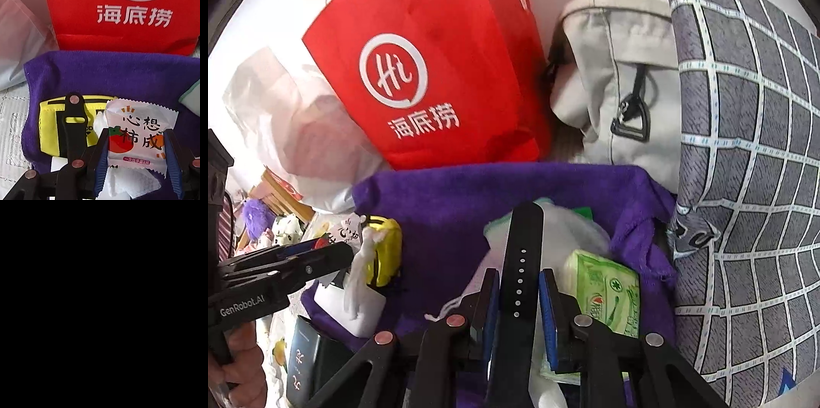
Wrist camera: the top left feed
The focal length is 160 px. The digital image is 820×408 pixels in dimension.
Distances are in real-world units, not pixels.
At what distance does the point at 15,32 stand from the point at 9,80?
69 millimetres

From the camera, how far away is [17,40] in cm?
18.9

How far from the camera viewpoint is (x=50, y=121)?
0.174 m

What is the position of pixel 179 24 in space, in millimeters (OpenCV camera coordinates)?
(104, -105, 182)

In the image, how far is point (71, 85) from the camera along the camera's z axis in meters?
0.224

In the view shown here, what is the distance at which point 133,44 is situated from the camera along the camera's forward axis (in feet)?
0.732

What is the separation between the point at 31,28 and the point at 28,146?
6.28 inches

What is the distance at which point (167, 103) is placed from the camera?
217 mm

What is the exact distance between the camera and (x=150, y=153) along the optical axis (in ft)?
0.351

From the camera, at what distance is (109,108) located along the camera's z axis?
0.132 metres

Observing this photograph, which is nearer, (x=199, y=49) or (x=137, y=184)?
(x=137, y=184)

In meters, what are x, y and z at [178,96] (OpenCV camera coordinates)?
(0.117, -0.004, 0.220)

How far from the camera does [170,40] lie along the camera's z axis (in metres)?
0.210

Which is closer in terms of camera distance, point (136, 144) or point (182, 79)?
point (136, 144)

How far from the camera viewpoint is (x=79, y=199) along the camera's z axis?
63mm

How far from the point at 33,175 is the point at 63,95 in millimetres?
150

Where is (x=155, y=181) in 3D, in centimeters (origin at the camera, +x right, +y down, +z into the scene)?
(4.5, 7.4, 12.5)

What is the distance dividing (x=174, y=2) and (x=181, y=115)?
0.156 m

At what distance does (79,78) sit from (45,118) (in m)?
0.080

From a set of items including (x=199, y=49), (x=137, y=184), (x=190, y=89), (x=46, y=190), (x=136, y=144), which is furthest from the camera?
(x=199, y=49)

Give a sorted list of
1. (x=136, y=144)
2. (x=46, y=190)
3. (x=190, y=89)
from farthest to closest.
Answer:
(x=190, y=89) → (x=136, y=144) → (x=46, y=190)

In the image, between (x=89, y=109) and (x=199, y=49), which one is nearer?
(x=89, y=109)

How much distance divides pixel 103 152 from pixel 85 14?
0.167 meters
